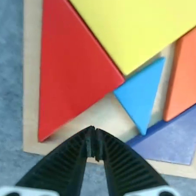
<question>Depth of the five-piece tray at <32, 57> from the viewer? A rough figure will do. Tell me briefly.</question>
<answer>The five-piece tray at <32, 57> sits about 111 millimeters away.</answer>
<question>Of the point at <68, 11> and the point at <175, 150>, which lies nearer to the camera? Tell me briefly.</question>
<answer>Should be the point at <68, 11>.</answer>
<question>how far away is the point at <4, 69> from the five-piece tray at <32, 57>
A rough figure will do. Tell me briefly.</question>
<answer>I'd say 26 millimeters.</answer>
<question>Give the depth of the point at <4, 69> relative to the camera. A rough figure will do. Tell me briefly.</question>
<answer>I'd say 124 millimeters.</answer>
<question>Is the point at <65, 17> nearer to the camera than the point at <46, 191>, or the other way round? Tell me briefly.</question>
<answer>The point at <46, 191> is closer to the camera.</answer>
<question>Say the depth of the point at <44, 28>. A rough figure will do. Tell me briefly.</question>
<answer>Estimated at 104 millimeters.</answer>
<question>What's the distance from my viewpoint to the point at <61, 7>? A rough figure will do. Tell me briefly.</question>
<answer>It's about 101 millimeters away.</answer>
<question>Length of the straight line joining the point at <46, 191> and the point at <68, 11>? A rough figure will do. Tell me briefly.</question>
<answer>85 millimeters or so.</answer>
